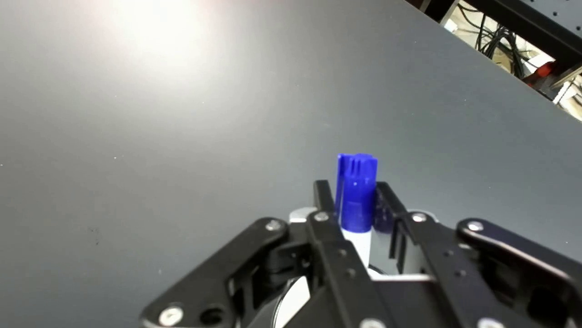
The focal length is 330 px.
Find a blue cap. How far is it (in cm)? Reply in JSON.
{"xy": [356, 165], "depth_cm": 16.0}
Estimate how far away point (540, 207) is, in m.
0.323
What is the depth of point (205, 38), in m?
0.375
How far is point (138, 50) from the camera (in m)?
0.369
